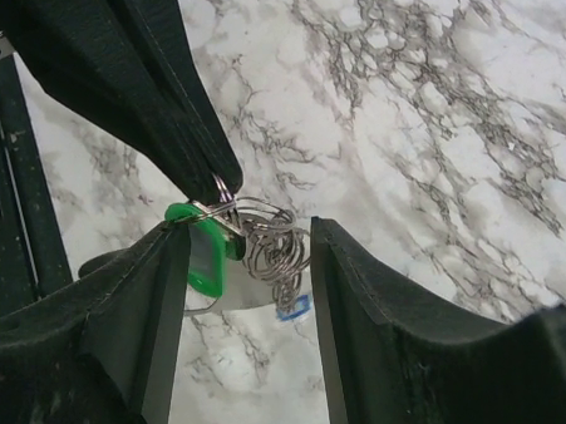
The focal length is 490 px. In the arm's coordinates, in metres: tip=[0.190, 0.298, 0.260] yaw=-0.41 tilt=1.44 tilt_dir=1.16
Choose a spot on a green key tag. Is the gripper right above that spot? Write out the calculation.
Green key tag: at (201, 255)
Spot straight below the gripper: (247, 238)
Error right in the picture ≈ -0.015 m
Error up in the picture ≈ -0.003 m
Picture right, in the arm's axes = (cos(yaw), sin(yaw)) = (cos(-0.41), sin(-0.41)) = (0.917, -0.399)
Picture up, in the arm's axes = (-sin(yaw), cos(yaw)) = (0.399, 0.917)
Move = error right * picture right + error up * picture up = -0.015 * (0.917, -0.399) + (-0.003) * (0.399, 0.917) = (-0.015, 0.003) m
New position = tip + move = (0.190, 0.298) + (-0.015, 0.003) = (0.175, 0.301) m
Distance to move = sqrt((-0.015)^2 + 0.003^2) = 0.015 m
Lined up (within 0.02 m)? 0.015 < 0.02, so yes
